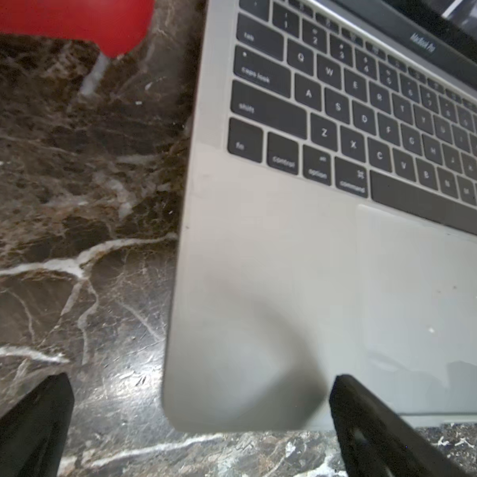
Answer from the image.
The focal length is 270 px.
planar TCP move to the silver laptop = right 8.6 centimeters / up 2.3 centimeters
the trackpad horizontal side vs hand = right
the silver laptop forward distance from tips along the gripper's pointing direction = 4.9 centimeters
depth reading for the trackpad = 13.6 centimeters
